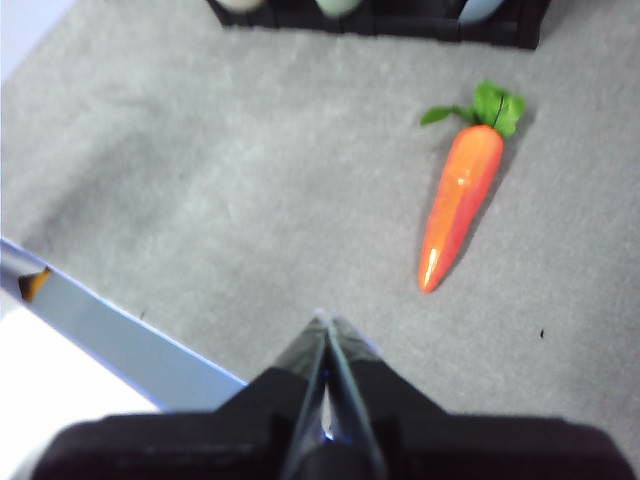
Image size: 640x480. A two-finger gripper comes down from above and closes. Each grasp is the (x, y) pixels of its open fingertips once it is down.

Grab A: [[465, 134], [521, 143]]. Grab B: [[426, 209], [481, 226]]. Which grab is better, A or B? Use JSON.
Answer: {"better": "B", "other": "slips"}

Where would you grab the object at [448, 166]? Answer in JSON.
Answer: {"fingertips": [[423, 207], [488, 223]]}

